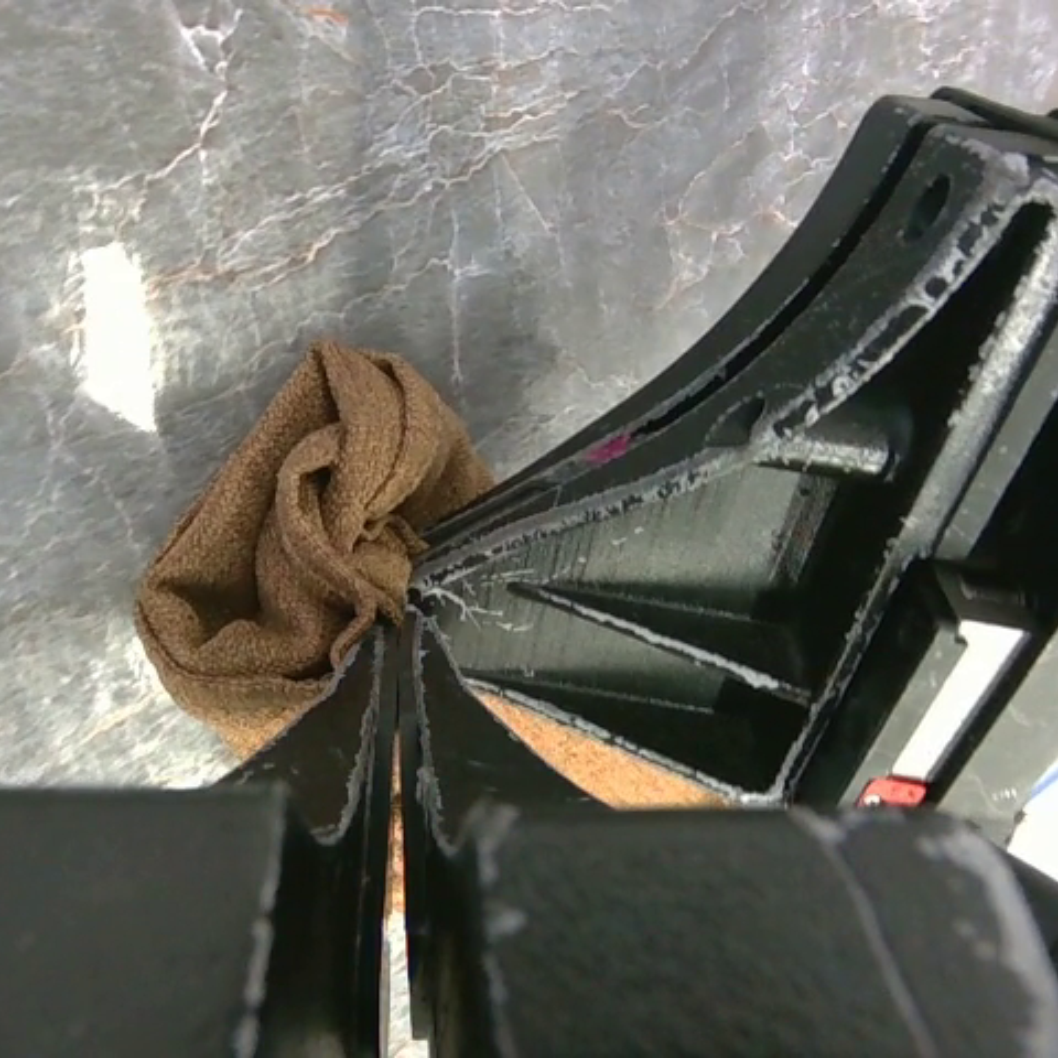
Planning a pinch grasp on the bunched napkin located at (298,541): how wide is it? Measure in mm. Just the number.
40
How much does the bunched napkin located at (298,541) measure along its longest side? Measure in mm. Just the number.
70
